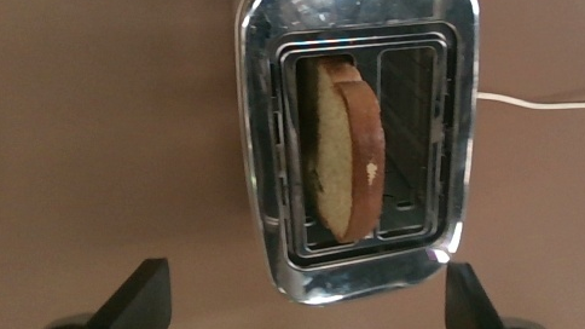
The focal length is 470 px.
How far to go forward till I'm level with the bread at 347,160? approximately 9.3cm
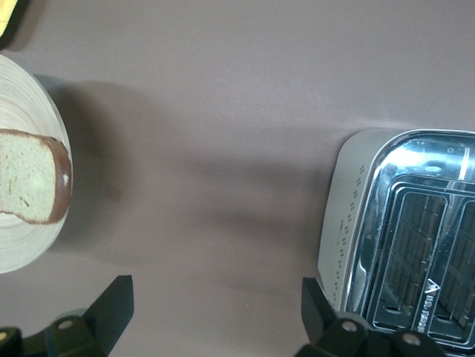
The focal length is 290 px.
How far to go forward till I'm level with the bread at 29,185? approximately 21.0cm
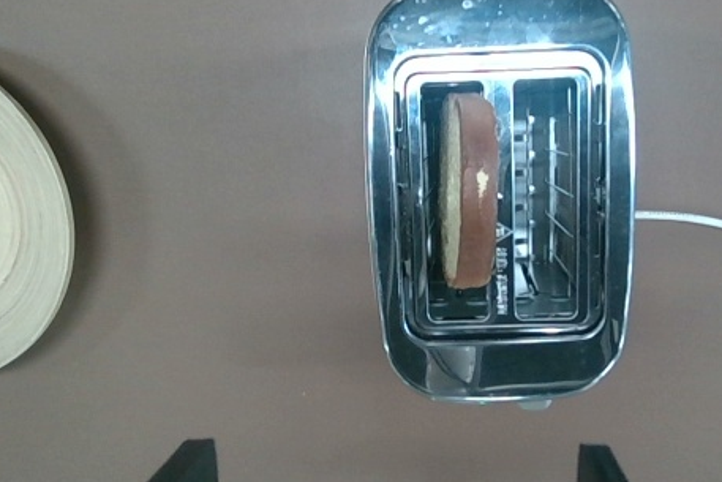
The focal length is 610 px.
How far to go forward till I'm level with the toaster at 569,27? approximately 18.9cm
